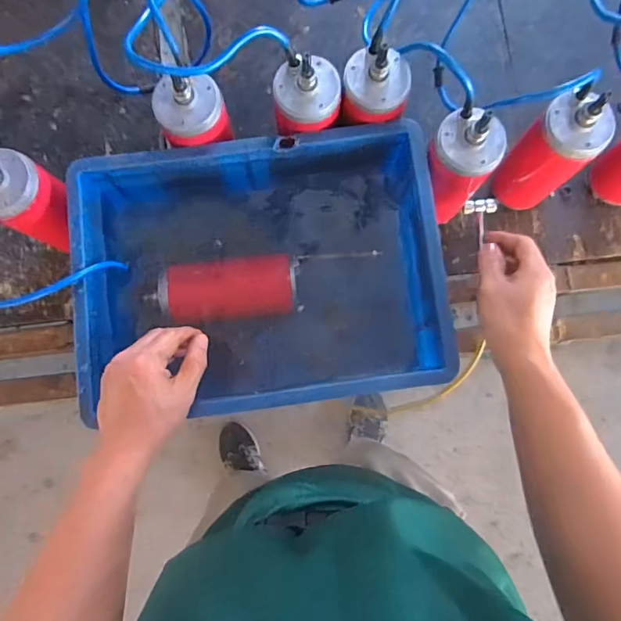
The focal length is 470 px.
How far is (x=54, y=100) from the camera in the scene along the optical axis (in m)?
0.690

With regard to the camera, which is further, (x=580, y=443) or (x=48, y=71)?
(x=48, y=71)

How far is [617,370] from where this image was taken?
4.548 ft

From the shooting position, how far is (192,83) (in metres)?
0.501

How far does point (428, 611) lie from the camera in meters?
0.259

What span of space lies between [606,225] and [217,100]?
546 millimetres

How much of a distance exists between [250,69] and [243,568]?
644mm

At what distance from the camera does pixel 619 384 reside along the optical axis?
1.387m

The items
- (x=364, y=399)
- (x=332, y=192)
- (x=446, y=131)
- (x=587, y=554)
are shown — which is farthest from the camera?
(x=364, y=399)

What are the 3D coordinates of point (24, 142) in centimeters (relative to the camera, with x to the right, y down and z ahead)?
(-41.3, -24.2, 68.1)

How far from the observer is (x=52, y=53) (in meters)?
0.685

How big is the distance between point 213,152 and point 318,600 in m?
0.449

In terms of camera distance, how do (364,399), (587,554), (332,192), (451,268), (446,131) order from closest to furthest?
(587,554), (446,131), (332,192), (451,268), (364,399)

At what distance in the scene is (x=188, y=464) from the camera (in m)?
1.322

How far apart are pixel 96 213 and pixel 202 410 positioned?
0.263 m

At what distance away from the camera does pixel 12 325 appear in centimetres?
64.6

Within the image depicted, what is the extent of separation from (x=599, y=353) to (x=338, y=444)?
81.6 cm

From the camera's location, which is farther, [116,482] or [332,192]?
[332,192]

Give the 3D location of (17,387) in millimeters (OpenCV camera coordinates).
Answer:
(-388, 102, 624)

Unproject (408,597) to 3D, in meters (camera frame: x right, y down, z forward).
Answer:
(0.055, 0.162, 0.266)

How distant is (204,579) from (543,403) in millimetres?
314

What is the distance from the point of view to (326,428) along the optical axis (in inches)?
53.07

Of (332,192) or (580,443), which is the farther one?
(332,192)
